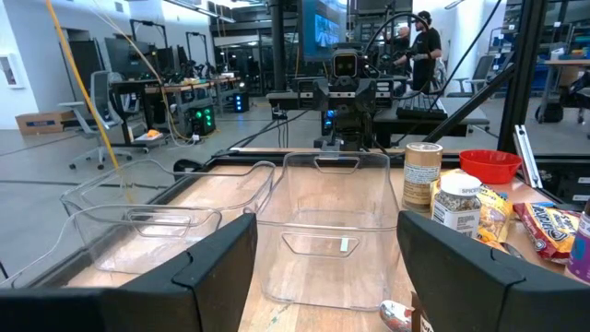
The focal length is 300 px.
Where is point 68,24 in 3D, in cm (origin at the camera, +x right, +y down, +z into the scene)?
(-326.9, -206.0, 421.6)

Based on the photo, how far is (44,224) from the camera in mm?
2237

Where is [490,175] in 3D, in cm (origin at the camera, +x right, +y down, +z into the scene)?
(39.8, 1.4, 61.0)

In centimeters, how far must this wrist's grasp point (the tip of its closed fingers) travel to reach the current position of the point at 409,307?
26.2

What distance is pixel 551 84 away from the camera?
4.750 meters

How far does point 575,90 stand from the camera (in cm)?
452.0

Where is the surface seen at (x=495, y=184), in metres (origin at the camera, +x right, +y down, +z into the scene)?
(0.408, 0.033, 0.610)

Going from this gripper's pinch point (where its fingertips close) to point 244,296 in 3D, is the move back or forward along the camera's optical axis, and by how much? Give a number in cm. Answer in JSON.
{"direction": "back", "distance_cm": 1.9}

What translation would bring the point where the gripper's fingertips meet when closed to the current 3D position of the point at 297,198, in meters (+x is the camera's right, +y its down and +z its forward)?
(-0.011, 0.036, 0.443)

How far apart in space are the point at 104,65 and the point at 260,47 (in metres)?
2.307

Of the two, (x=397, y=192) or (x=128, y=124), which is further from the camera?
(x=128, y=124)

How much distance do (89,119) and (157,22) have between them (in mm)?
2383

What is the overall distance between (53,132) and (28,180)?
2425 millimetres

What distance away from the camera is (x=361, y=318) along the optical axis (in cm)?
30.1

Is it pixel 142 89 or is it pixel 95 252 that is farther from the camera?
pixel 142 89

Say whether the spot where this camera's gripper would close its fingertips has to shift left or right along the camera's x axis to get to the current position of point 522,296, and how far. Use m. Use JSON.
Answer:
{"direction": "right", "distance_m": 0.031}

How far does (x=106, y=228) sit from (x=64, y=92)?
232.14 inches

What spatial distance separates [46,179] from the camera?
314.7 centimetres

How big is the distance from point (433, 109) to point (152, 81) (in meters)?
4.152

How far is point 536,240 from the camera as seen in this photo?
1.255 feet

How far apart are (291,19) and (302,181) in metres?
0.885

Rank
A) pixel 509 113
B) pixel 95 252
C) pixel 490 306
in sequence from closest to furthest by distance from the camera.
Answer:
pixel 490 306
pixel 95 252
pixel 509 113

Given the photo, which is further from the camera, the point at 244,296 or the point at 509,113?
the point at 509,113

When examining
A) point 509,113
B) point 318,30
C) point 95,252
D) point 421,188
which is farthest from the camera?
point 318,30

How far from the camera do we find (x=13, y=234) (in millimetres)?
2105

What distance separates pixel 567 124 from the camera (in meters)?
4.406

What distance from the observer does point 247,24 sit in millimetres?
5067
